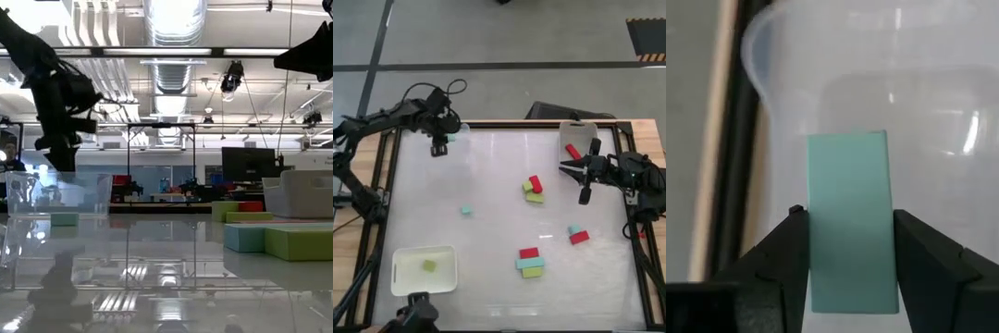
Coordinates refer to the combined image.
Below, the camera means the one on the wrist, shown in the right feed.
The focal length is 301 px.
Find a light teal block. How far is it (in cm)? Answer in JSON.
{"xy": [849, 185], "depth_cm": 10.0}
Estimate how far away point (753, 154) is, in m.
0.217
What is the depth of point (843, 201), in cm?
9.9
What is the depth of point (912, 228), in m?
0.088
